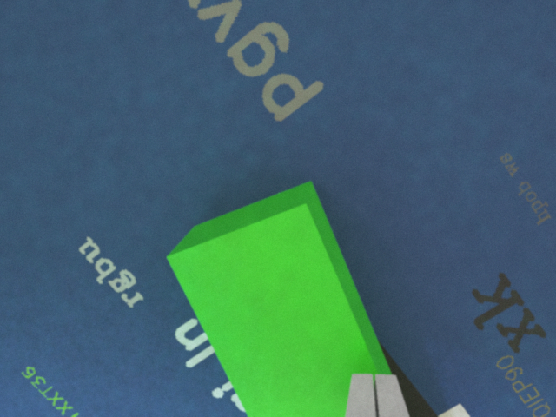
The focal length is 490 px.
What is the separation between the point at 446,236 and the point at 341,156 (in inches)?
1.39

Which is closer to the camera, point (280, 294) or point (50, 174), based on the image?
point (280, 294)

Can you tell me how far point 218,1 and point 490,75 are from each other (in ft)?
0.22

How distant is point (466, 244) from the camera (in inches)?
5.06

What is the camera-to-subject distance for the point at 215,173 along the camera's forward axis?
131 millimetres

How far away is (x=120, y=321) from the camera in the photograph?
146 mm

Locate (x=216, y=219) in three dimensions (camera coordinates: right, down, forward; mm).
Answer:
(-16, 3, 132)

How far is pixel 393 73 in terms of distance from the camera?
11.9 centimetres

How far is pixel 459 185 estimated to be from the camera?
124mm

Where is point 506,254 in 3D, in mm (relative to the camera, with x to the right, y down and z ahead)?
(61, 12, 128)

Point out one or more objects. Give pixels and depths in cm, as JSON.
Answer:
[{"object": "block", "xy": [279, 306], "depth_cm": 11.4}]

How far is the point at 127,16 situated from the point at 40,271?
0.07 meters

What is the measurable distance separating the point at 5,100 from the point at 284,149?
0.238 ft

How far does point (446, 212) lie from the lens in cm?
12.7

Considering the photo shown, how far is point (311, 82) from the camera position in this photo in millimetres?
122

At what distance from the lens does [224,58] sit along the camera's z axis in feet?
0.40
